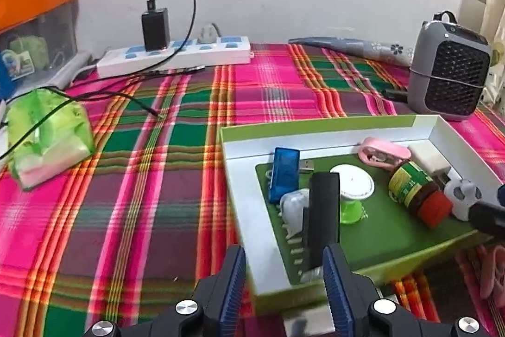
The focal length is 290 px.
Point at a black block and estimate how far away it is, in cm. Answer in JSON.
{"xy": [325, 211], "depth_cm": 16.1}
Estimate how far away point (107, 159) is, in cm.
24.1
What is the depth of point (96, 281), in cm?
15.7
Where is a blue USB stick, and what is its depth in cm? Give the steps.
Pixel: (285, 167)
Edges: (270, 175), (299, 177)
Apparent size = √((299 - 270)² + (177 - 175)²) = 29 px
Actual size ≈ 2.3 cm
Distance = focal length · actual size / apparent size = 290 · 2.3 / 29 = 23.0 cm
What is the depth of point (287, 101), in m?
0.334
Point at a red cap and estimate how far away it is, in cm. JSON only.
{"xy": [435, 210], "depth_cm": 19.5}
